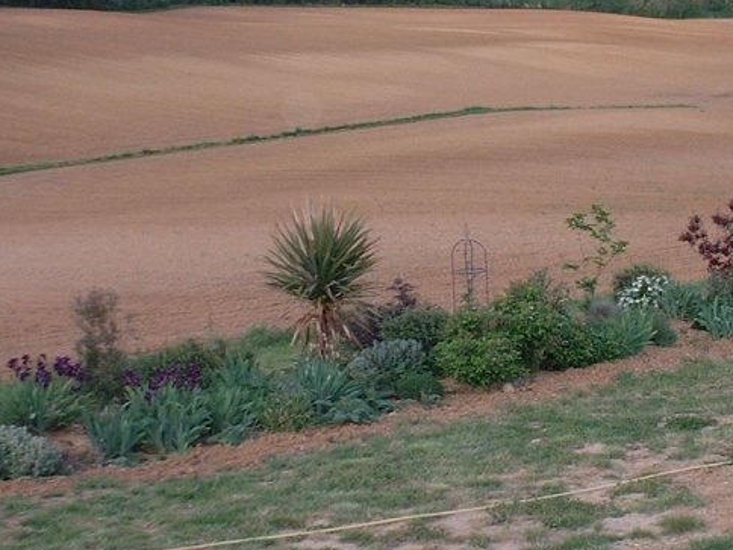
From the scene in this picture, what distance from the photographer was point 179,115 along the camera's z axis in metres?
47.9

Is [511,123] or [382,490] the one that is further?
[511,123]

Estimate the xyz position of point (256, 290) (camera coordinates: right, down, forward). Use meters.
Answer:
(-1.88, 0.27, 21.70)

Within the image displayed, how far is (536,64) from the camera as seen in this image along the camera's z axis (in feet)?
217

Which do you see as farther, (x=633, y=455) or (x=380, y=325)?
(x=380, y=325)

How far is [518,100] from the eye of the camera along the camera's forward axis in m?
55.2

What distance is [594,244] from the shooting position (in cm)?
2476

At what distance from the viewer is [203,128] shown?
150 ft

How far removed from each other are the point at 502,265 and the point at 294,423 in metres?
12.9

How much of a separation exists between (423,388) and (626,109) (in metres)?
43.6

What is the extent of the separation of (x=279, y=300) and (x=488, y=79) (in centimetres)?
4144

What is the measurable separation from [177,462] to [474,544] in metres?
3.17

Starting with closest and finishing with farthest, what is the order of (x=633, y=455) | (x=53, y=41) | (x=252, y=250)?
(x=633, y=455) < (x=252, y=250) < (x=53, y=41)

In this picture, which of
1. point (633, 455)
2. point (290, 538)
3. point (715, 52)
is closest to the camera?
point (290, 538)

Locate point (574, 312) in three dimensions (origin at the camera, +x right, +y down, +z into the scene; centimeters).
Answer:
(230, 42, 1352)

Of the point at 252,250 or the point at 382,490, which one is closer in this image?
the point at 382,490

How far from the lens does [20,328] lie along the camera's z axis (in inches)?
752

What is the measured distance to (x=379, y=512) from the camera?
773 cm

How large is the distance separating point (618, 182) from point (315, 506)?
28.3 meters

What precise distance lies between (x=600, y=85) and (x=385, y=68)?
10605 mm

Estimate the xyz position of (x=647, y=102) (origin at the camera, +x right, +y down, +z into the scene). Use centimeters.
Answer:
(1283, -791, 5587)

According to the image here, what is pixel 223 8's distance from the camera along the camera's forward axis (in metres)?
80.3

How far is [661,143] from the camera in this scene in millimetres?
42298
